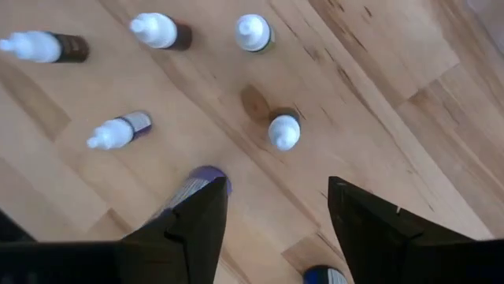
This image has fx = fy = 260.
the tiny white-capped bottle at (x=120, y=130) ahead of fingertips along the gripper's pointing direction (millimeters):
53
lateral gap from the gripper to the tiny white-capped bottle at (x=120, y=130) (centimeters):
left 9.4
